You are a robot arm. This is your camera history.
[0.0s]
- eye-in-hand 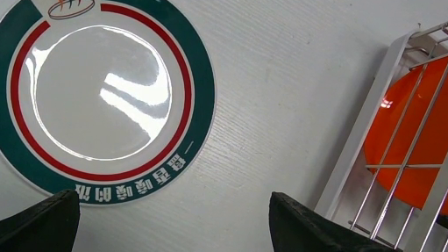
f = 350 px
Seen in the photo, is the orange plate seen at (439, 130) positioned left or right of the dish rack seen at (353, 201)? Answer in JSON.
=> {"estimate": "right"}
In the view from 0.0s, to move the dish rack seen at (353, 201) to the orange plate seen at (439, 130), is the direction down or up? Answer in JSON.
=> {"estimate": "up"}
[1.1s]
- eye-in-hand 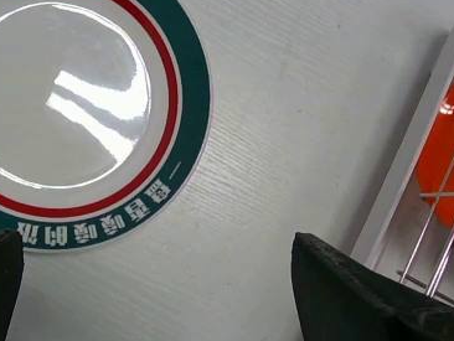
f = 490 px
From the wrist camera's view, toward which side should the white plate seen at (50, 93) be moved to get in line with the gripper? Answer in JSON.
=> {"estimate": "right"}
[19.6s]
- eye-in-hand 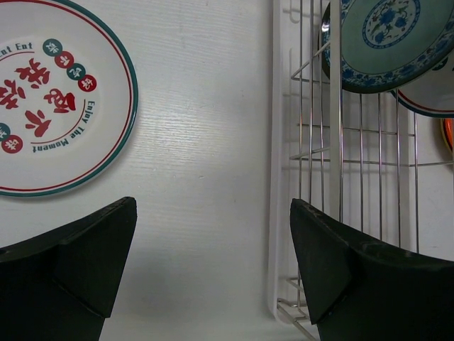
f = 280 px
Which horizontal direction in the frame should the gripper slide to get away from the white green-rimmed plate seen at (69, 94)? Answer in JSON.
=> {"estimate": "right"}
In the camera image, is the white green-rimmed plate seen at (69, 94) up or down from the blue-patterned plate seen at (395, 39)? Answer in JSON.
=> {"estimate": "down"}
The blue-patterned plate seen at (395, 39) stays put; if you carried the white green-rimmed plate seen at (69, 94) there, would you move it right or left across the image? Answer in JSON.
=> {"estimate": "right"}
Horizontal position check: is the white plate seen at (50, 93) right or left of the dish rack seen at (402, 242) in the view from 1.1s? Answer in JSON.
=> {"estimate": "left"}
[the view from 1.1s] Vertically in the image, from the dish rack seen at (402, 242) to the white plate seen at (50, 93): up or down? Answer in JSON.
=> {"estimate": "up"}
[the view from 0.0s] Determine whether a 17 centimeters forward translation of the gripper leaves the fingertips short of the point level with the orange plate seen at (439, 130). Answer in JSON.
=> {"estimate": false}
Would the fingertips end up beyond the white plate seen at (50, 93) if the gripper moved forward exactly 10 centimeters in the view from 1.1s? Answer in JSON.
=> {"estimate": false}
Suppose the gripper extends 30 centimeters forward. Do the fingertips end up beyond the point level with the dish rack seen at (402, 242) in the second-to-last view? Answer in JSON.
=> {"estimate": true}
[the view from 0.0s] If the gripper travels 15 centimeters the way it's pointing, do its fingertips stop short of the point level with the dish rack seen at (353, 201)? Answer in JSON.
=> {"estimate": false}
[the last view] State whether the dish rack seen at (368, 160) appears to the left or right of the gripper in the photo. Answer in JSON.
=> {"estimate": "right"}
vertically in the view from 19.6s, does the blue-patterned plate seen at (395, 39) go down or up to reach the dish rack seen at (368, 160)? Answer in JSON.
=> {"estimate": "down"}
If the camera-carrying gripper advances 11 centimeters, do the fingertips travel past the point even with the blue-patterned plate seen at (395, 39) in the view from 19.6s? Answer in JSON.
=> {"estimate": false}
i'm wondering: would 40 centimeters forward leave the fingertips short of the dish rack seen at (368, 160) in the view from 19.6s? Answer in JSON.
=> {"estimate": false}
